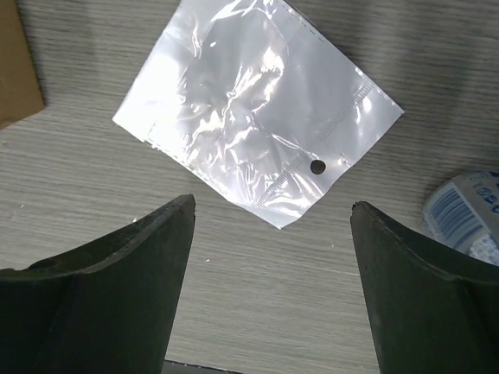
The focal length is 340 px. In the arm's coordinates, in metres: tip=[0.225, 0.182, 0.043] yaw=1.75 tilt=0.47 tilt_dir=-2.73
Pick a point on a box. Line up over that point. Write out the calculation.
Box: at (22, 101)
Spot straight below the gripper: (279, 178)
Offset right in the picture: about -0.123 m
Offset up in the picture: about 0.040 m
Picture right, in the arm's axes = (cos(yaw), sin(yaw)) = (cos(1.75), sin(1.75)) = (-0.178, 0.984)
Picture up, in the arm's axes = (-sin(yaw), cos(yaw)) = (-0.984, -0.178)
Move = offset right * picture right + offset up * picture up = -0.123 * (-0.178, 0.984) + 0.040 * (-0.984, -0.178) = (-0.017, -0.128) m
Goal = tip + move = (0.225, 0.182) + (-0.017, -0.128) = (0.208, 0.054) m
Length of the move = sqrt((-0.017)^2 + (-0.128)^2) = 0.129 m
Lined up before the move (within 0.02 m)? 0.129 >= 0.02, so no
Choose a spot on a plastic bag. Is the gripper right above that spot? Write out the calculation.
Plastic bag: at (243, 93)
Spot straight below the gripper: (279, 178)
Offset right in the picture: about -0.017 m
Offset up in the picture: about 0.044 m
Picture right, in the arm's axes = (cos(yaw), sin(yaw)) = (cos(1.75), sin(1.75)) = (-0.178, 0.984)
Picture up, in the arm's axes = (-sin(yaw), cos(yaw)) = (-0.984, -0.178)
Move = offset right * picture right + offset up * picture up = -0.017 * (-0.178, 0.984) + 0.044 * (-0.984, -0.178) = (-0.040, -0.025) m
Goal = tip + move = (0.225, 0.182) + (-0.040, -0.025) = (0.185, 0.157) m
Length of the move = sqrt((-0.040)^2 + (-0.025)^2) = 0.047 m
Lined up (within 0.02 m)? 0.047 >= 0.02, so no
